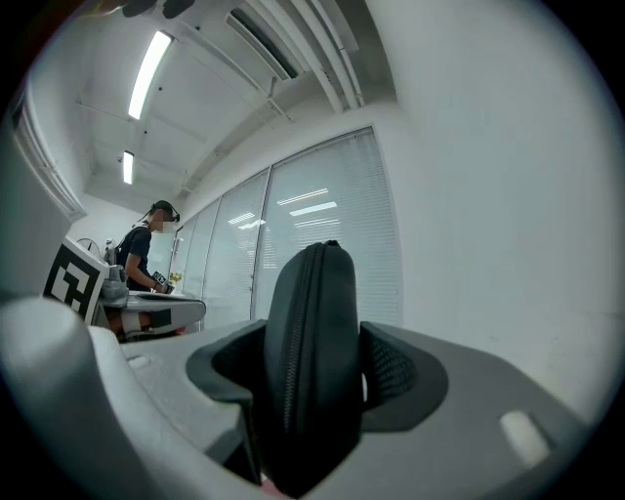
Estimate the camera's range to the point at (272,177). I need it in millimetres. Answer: 1455 millimetres.
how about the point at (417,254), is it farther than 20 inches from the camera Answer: yes
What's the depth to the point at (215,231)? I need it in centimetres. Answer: The depth is 184.9 centimetres.
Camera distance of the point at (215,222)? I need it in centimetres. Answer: Close to 193.0 centimetres.
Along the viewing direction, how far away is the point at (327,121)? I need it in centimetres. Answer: The point at (327,121) sits about 123.5 centimetres away.
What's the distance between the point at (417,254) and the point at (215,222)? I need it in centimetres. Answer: Roughly 238.2 centimetres in a straight line.
